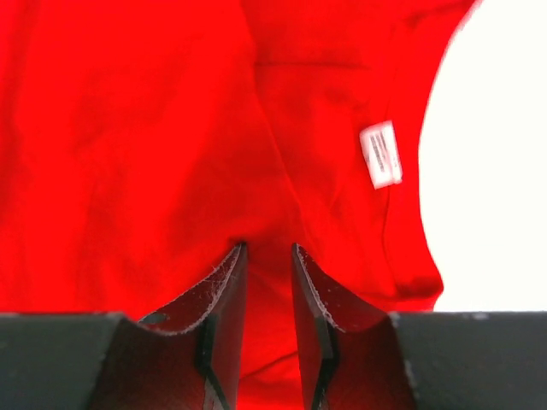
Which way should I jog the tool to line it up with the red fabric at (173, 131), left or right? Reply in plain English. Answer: From what I can see, left.
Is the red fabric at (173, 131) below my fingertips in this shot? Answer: No.
